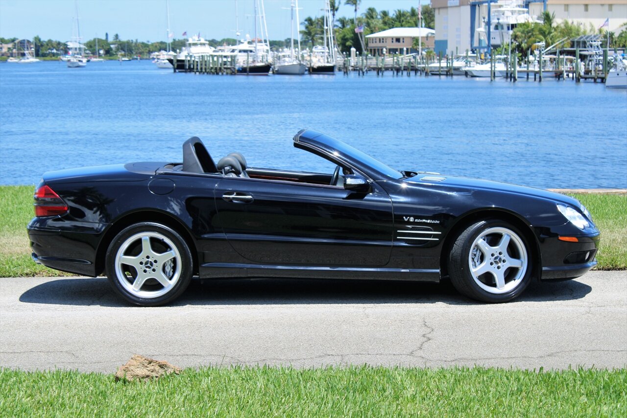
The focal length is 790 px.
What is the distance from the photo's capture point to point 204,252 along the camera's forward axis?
6.28 m

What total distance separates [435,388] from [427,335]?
129cm

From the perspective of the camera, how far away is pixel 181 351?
5.18 meters

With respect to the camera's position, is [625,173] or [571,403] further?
[625,173]

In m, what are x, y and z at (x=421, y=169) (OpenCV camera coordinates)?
(3.32, -1.22, 24.38)

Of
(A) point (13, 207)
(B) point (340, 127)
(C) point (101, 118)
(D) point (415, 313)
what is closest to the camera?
(D) point (415, 313)

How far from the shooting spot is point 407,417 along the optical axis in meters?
3.83

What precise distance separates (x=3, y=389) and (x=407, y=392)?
2.16 meters

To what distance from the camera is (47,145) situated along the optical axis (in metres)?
33.8

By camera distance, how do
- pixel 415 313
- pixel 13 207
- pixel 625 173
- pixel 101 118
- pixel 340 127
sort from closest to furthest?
pixel 415 313, pixel 13 207, pixel 625 173, pixel 340 127, pixel 101 118

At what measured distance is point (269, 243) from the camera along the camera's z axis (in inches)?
247

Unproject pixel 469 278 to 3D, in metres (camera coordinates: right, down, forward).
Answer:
(1.23, 0.55, 6.26)

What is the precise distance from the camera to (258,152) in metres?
29.4

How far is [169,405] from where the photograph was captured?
3980mm

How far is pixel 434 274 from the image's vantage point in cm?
629

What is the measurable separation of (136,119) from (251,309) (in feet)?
144

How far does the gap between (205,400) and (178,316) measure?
2.04m

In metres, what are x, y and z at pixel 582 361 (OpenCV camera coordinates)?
(1.69, 0.97, 4.97)

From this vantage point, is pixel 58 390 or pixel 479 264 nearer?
pixel 58 390

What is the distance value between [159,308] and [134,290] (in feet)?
0.80

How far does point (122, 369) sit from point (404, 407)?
161 centimetres

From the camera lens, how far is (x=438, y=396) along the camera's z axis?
412 centimetres

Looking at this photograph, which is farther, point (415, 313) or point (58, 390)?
point (415, 313)
